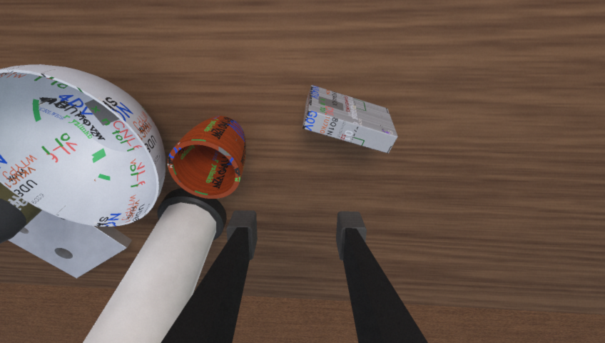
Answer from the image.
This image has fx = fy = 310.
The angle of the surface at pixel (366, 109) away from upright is 0°.
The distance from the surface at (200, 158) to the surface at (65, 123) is 0.155 m.
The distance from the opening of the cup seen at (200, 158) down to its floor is 0.067 m.
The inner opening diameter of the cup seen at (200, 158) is 0.060 m.
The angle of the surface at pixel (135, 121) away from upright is 7°.
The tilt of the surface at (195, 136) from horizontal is 88°.
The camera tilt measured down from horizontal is 53°.
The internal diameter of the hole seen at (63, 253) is 0.027 m.
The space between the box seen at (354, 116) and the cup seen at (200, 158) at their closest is 0.069 m.
